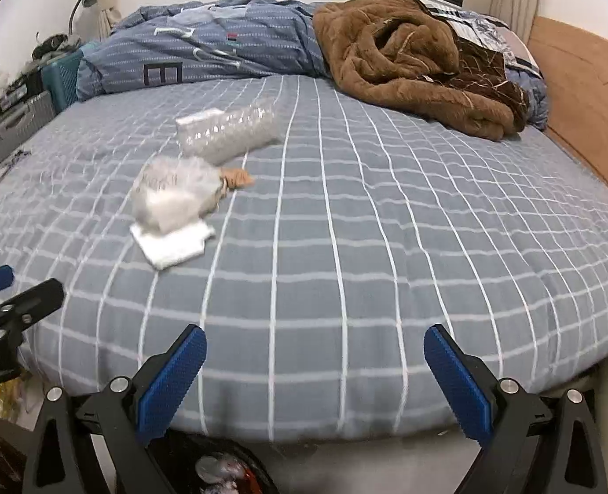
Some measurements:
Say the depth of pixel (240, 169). Around 0.314 m.
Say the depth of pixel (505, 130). Around 0.525 m.
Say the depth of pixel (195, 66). Around 0.679 m.
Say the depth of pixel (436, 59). Around 0.565 m.
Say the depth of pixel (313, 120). Around 0.451 m.
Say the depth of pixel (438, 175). Around 0.346 m.
